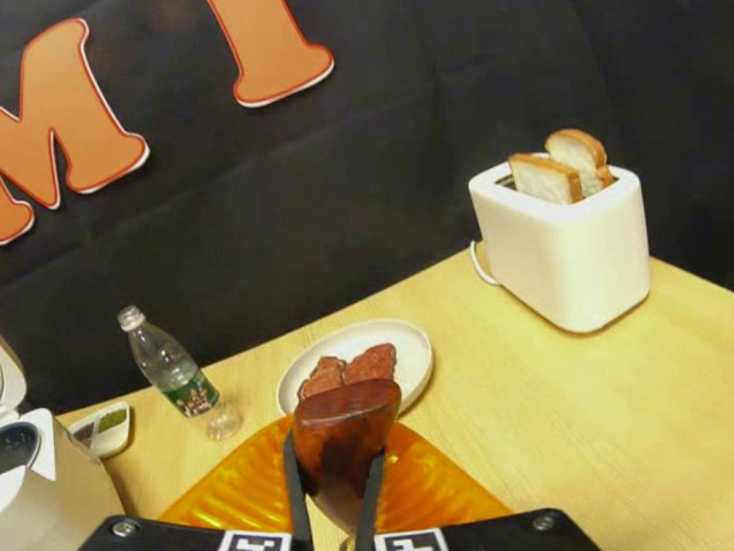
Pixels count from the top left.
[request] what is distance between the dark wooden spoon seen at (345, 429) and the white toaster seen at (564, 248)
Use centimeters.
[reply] 33.5 cm
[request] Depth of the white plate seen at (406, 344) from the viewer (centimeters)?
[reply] 56.1 cm
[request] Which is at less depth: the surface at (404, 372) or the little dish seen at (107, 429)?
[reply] The surface at (404, 372)
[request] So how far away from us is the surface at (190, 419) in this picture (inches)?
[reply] 20.0 in
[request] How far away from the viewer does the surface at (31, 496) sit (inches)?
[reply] 9.1 in
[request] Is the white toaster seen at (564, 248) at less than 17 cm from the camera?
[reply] No
